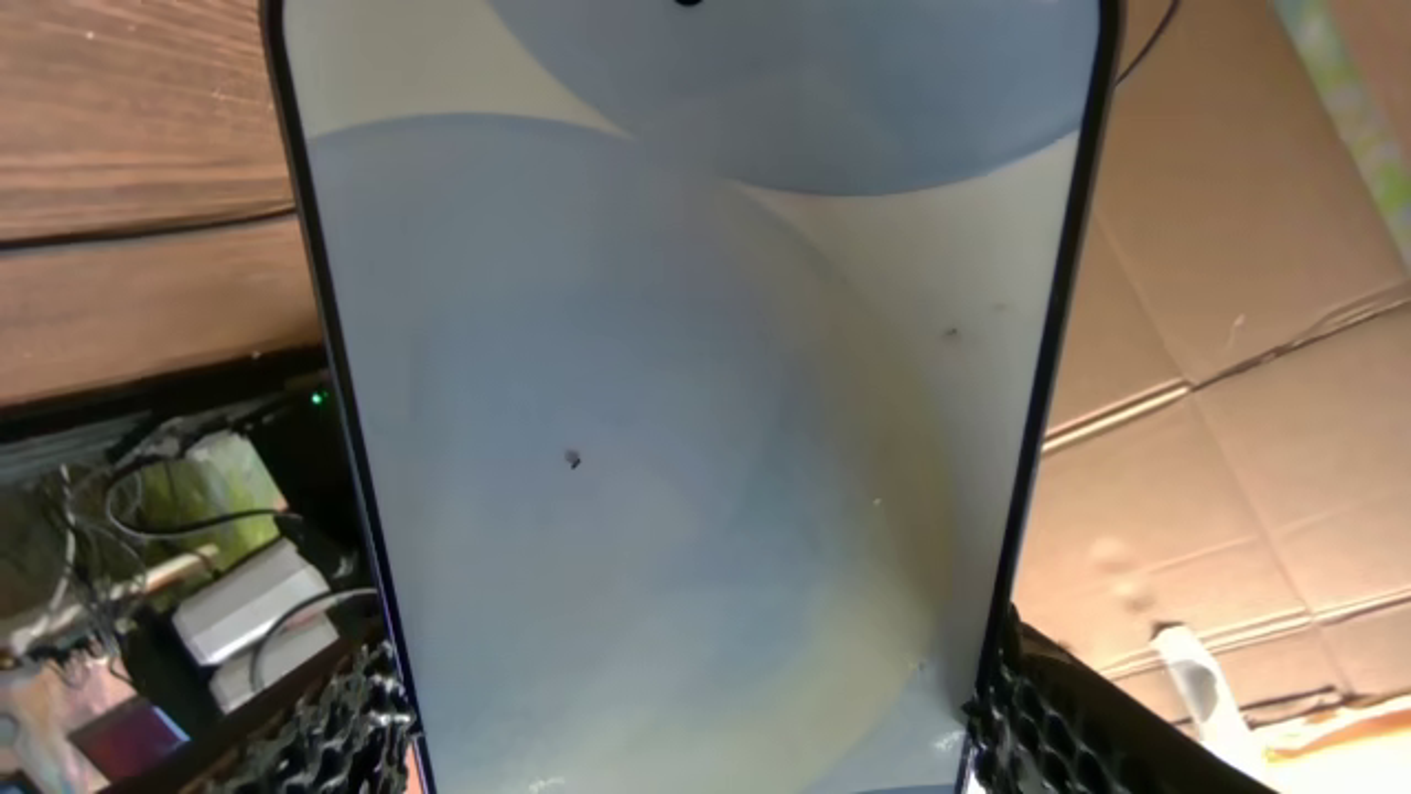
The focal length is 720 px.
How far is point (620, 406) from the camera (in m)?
0.08
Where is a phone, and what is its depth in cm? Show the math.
Pixel: (686, 442)
Edges: (340, 397), (1050, 397)
Span in pixels = 1050 - 340 = 710 px
Physical span ≈ 7.9 cm
Depth = focal length * physical span / span in pixels = 720 * 7.9 / 710 = 8.0 cm
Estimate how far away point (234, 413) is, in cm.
44.6
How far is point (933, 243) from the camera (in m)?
0.07
